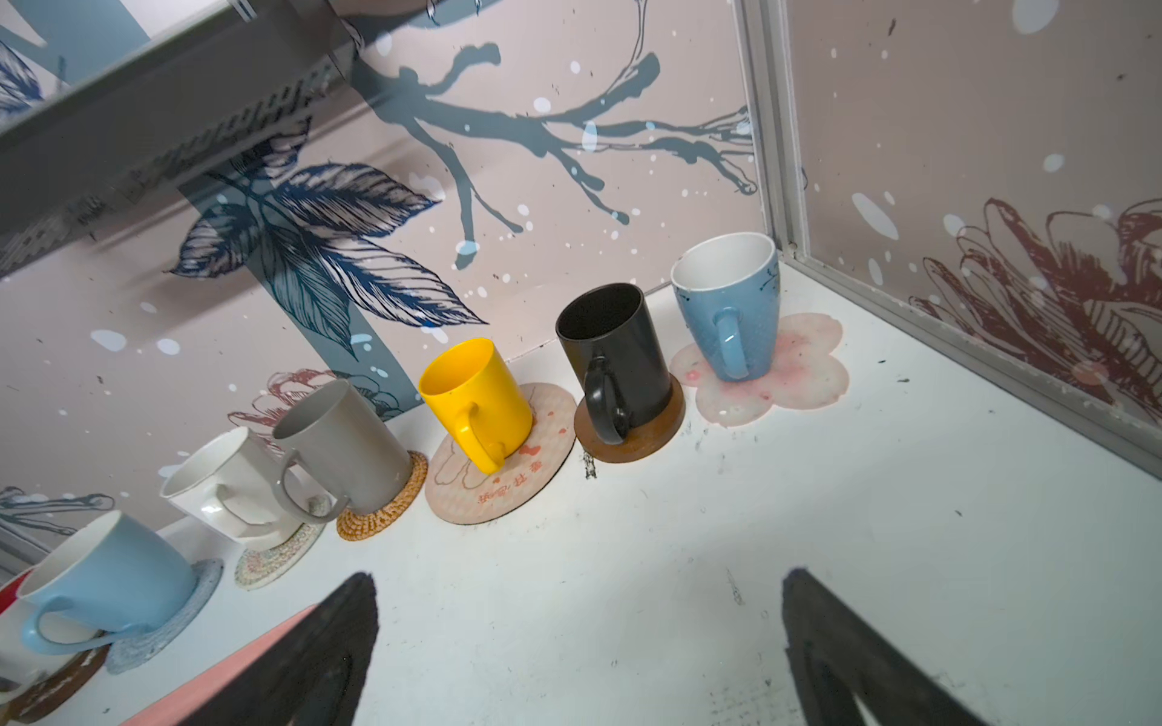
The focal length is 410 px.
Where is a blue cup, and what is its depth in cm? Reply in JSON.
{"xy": [732, 258], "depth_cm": 35.8}
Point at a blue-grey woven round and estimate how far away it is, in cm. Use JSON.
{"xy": [131, 651], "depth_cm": 41.3}
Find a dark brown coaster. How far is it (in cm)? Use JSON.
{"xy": [651, 434], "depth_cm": 35.4}
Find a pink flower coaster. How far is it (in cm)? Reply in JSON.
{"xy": [808, 379], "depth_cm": 34.2}
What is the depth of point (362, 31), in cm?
42.0
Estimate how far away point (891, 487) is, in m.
0.257
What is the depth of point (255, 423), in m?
0.597
